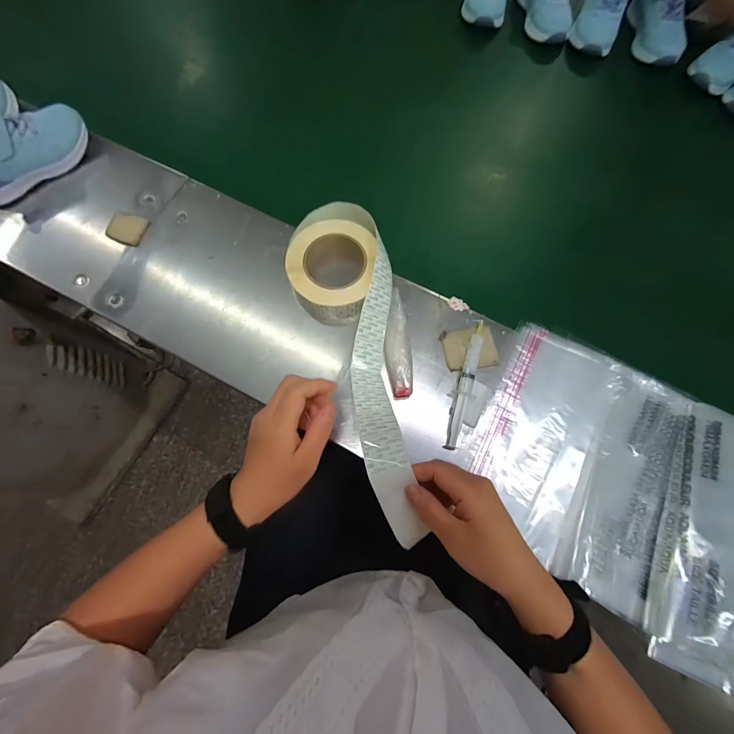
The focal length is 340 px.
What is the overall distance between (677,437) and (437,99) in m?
0.75

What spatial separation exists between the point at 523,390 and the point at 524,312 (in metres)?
0.34

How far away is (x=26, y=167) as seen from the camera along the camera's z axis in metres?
0.49

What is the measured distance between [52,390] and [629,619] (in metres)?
1.11

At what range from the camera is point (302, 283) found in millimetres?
434

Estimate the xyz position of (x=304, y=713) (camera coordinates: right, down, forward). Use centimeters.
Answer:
(-3.4, 19.0, 18.8)

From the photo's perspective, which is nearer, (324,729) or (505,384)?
(324,729)

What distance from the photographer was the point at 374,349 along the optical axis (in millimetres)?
432

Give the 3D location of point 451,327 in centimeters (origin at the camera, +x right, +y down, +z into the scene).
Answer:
(11.2, -5.3, 45.3)

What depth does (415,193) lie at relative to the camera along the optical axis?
0.81m

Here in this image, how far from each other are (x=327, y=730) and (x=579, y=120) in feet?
2.86

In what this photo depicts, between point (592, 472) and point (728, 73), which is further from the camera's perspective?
point (728, 73)

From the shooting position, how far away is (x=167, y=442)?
1.11 meters

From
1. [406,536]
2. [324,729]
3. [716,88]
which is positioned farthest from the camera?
[716,88]

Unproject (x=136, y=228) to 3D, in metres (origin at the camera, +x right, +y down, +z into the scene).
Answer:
(-0.333, -0.200, 0.497)

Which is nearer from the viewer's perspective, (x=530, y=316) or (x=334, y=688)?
(x=334, y=688)

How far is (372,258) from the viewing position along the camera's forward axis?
1.412ft

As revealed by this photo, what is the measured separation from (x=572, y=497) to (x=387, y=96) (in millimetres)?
837

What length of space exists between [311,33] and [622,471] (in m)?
0.94

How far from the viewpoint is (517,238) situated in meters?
0.72

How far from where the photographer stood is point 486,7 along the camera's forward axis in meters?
0.60

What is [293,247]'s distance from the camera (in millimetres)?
443

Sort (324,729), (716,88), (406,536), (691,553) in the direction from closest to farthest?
(324,729) < (406,536) < (691,553) < (716,88)
